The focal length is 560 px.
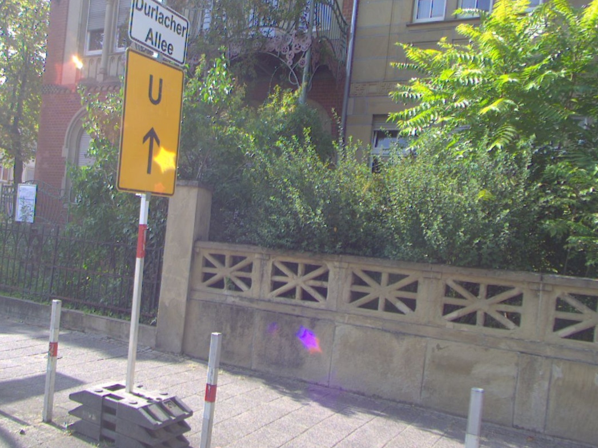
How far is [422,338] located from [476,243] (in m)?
1.01

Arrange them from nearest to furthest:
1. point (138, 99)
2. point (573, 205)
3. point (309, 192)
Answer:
1. point (138, 99)
2. point (573, 205)
3. point (309, 192)

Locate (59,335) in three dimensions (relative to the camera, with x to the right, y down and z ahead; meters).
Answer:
(-3.09, 1.38, 6.86)

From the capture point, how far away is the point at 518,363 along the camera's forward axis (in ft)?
17.7

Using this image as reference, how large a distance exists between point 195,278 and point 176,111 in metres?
3.08

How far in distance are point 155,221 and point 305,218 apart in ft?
7.24

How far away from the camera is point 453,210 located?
20.8 feet

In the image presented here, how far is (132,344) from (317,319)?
244 cm

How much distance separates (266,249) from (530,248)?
263 cm

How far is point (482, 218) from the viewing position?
549cm

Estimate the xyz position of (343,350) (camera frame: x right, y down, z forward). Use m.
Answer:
(0.45, 1.27, 5.96)

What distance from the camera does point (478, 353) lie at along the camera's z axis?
18.1 feet

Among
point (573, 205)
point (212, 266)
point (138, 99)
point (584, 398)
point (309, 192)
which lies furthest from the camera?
point (212, 266)

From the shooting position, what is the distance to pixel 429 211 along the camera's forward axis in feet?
19.1

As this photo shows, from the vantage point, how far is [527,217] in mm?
6137

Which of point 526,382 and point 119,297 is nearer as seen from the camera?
point 526,382

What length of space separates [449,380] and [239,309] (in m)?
2.35

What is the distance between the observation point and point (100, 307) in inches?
290

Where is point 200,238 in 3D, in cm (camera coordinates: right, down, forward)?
(-122, 17, 689)

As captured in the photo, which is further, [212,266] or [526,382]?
[212,266]

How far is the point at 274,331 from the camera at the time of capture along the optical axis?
6264 mm

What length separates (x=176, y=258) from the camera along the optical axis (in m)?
6.77

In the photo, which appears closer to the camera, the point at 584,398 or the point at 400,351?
the point at 584,398
